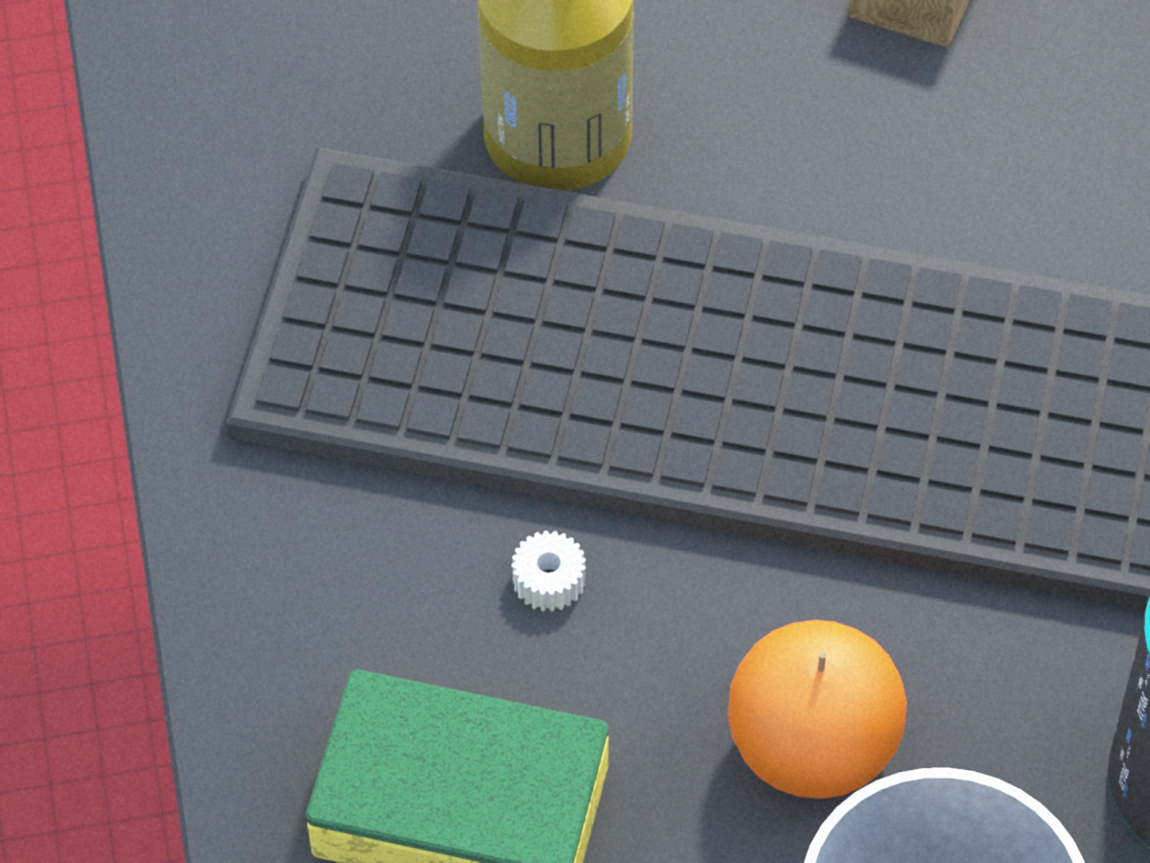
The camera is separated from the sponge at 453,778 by 1.23 meters.
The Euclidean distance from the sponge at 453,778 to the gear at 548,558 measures 0.11 meters.
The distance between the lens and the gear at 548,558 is 1.30 meters.
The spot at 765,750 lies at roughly 1.23 meters from the camera.
